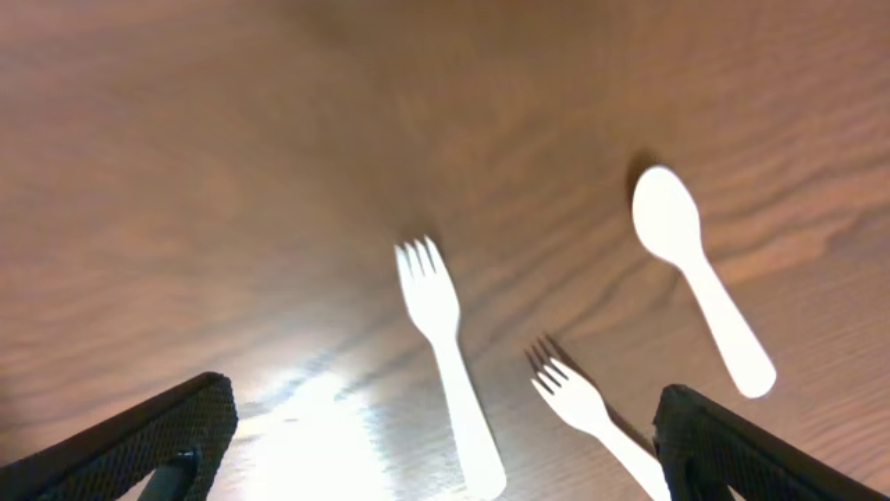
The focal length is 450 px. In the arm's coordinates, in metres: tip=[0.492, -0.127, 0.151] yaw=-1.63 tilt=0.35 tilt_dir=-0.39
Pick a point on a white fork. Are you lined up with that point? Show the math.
White fork: pixel (427, 287)
Where the gripper would land: (409, 285)
Offset right in the picture ≈ 0.010 m
Offset up in the picture ≈ -0.001 m
Picture right, in the arm's axes = (cos(yaw), sin(yaw)) = (cos(-1.63), sin(-1.63)) = (-0.059, -0.998)
Picture up, in the arm's axes = (-sin(yaw), cos(yaw)) = (0.998, -0.059)
Move = offset right × picture right + offset up × picture up = 0.010 × (-0.059, -0.998) + (-0.001) × (0.998, -0.059) = (-0.002, -0.010) m
Target = tip + move = (0.492, -0.127) + (-0.002, -0.010) = (0.490, -0.137) m
Length of the move = √((-0.002)² + (-0.010)²) = 0.010 m
Lined up (within 0.02 m)? 0.010 < 0.02, so yes
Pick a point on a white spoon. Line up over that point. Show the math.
White spoon: pixel (665, 213)
Where the gripper would land: (409, 285)
Offset right in the picture ≈ 0.144 m
Offset up in the picture ≈ 0.040 m
Picture right, in the arm's axes = (cos(yaw), sin(yaw)) = (cos(-1.63), sin(-1.63)) = (-0.059, -0.998)
Picture up, in the arm's axes = (-sin(yaw), cos(yaw)) = (0.998, -0.059)
Move = offset right × picture right + offset up × picture up = 0.144 × (-0.059, -0.998) + 0.040 × (0.998, -0.059) = (0.031, -0.146) m
Target = tip + move = (0.492, -0.127) + (0.031, -0.146) = (0.523, -0.273) m
Length of the move = √(0.031² + (-0.146)²) = 0.149 m
Lined up already (within 0.02 m)? 0.149 ≥ 0.02, so no
